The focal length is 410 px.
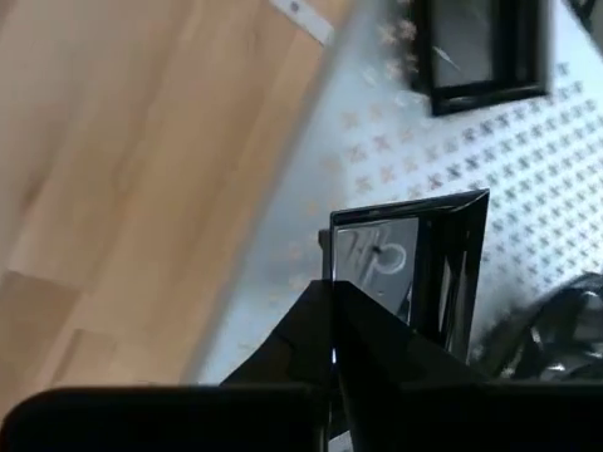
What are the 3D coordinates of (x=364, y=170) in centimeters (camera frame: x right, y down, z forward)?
(2.2, -1.9, 13.9)

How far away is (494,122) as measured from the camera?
16.9 cm

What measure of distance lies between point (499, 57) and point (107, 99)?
0.191 metres

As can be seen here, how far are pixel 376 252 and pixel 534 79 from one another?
3.89 inches

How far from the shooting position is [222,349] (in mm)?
123

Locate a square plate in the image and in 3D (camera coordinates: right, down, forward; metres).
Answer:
(408, 256), at (0.033, 0.009, 0.125)

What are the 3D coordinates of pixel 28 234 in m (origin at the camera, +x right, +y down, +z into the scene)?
(-0.143, 0.004, 0.208)

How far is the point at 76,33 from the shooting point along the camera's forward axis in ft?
0.671

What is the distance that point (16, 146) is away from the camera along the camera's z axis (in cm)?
20.0

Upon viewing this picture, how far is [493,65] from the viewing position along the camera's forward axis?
15.4cm

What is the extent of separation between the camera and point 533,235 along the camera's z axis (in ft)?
0.645

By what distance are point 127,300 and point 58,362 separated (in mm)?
49

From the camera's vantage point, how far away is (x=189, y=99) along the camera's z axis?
238mm

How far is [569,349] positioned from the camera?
0.179 metres

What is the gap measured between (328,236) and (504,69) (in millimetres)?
104

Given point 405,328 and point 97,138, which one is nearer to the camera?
point 405,328

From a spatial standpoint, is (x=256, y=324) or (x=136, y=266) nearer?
(x=256, y=324)

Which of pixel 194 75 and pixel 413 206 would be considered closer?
pixel 413 206
